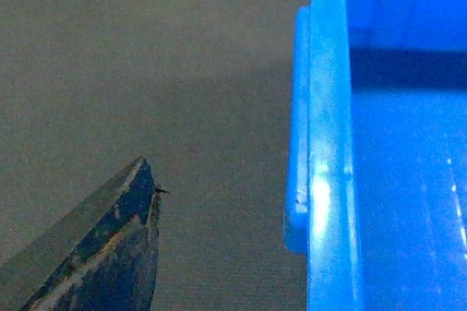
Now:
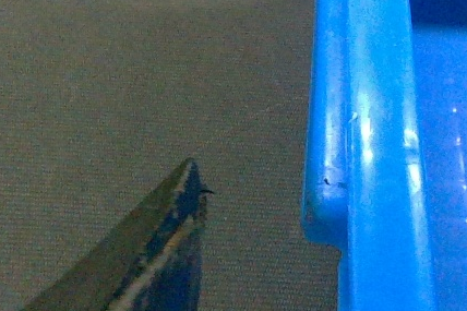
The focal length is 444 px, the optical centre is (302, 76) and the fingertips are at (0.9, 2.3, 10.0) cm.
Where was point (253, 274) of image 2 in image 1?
[250, 307]
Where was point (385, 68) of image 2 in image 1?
[332, 125]
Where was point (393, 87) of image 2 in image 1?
[336, 137]
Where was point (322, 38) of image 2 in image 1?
[296, 105]
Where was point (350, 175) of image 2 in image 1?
[309, 196]
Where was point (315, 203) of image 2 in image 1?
[291, 217]
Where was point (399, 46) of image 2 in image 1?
[342, 110]
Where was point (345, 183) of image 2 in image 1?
[307, 202]
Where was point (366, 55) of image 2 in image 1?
[320, 116]
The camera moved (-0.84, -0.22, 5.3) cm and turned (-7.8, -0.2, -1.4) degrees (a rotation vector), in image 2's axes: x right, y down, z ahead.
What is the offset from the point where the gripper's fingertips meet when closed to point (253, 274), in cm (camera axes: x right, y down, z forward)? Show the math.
Same point in image 1: (250, 307)
Lens distortion: small
With the camera's turn undone = (250, 307) rotated by (7.8, 0.2, 1.4) degrees = (250, 234)
Parallax in y = 234 - 274 = -40 px
Pixels from centre = 234 - 76 = 158 px
Depth = (focal length * move down - pixels from centre * move ahead) / parallax = (444 * (-0.22) - 158 * 5.3) / (-40) = (-97.68 - 837.4) / (-40) = -935.08 / (-40) = 23.4 cm
Right of the camera = (x - centre x) * depth / focal length = (253 - 302) * 23.4 / 444 = -2.6 cm
Down from the camera = (y - centre y) * depth / focal length = (274 - 76) * 23.4 / 444 = 10.4 cm
Offset = (right, down, depth) - fingertips = (-2.6, 10.4, 23.4) - (0.9, 2.3, 10.0) = (-3.5, 8.1, 13.4) cm
Between the fingers? no
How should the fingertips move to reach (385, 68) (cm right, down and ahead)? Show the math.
Same point in image 1: (332, 125)
Lens distortion: small
With the camera's turn undone = (332, 125) rotated by (7.8, 0.2, 1.4) degrees = (333, 65)
Parallax in x = 333 - 385 = -52 px
Pixels from centre = 333 - 302 = 31 px
Depth = (focal length * move right - pixels from centre * move ahead) / parallax = (444 * (-0.84) - 31 * 5.3) / (-52) = (-372.96 - 164.3) / (-52) = -537.26 / (-52) = 10.3 cm
Right of the camera = (x - centre x) * depth / focal length = (385 - 302) * 10.3 / 444 = 1.9 cm
Down from the camera = (y - centre y) * depth / focal length = (68 - 76) * 10.3 / 444 = -0.2 cm
Offset = (right, down, depth) - fingertips = (1.9, -0.2, 10.3) - (0.9, 2.3, 10.0) = (1.0, -2.5, 0.3) cm
Between the fingers? no
